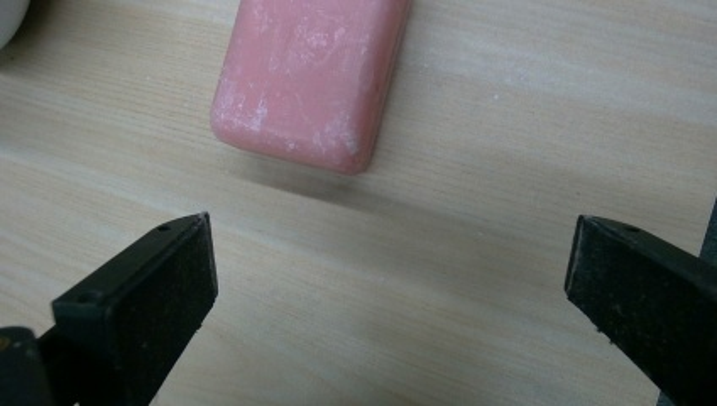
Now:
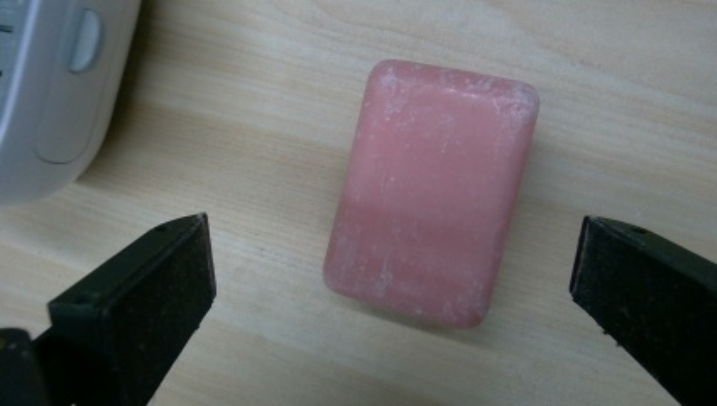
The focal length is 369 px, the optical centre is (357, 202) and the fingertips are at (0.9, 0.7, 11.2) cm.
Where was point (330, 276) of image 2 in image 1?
[213, 117]
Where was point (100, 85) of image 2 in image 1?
out of view
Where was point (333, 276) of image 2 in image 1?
[216, 117]
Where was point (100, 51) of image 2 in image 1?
out of view
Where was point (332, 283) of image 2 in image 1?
[215, 124]
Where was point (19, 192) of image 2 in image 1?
out of view
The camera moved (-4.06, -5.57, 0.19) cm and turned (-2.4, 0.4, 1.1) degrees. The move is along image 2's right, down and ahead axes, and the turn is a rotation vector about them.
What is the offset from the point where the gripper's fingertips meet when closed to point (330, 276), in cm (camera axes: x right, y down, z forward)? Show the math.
In image 1: (213, 117)
Lens distortion: small
With the camera's turn undone = (213, 117) rotated by (2.4, -0.4, -1.1) degrees = (207, 103)
Shift in y = 103 - 276 = -173 px
Pixels from centre = 103 - 202 = -99 px
Depth = (focal length * move down - pixels from centre * move ahead) / shift = (369 * (-5.57) - (-99) * 0.19) / (-173) = (-2055.33 - (-18.81)) / (-173) = -2036.52 / (-173) = 11.8 cm
Right of the camera = (x - centre x) * depth / focal length = (330 - 357) * 11.8 / 369 = -0.9 cm
Down from the camera = (y - centre y) * depth / focal length = (276 - 202) * 11.8 / 369 = 2.4 cm
Offset = (right, down, depth) - fingertips = (-0.9, 2.4, 11.8) - (0.9, 0.7, 11.2) = (-1.8, 1.7, 0.6) cm
Between the fingers? no
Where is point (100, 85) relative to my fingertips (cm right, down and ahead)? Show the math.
In image 1: out of view, so can't triangulate
Depth by eye: about 13.1 cm
Right of the camera = (x - centre x) * depth / focal length = (100 - 357) * 13.1 / 369 = -9.1 cm
Down from the camera = (y - centre y) * depth / focal length = (85 - 202) * 13.1 / 369 = -4.2 cm
Offset = (right, down, depth) - fingertips = (-9.1, -4.2, 13.1) - (0.9, 0.7, 11.2) = (-10.0, -4.9, 1.9) cm
Between the fingers? no
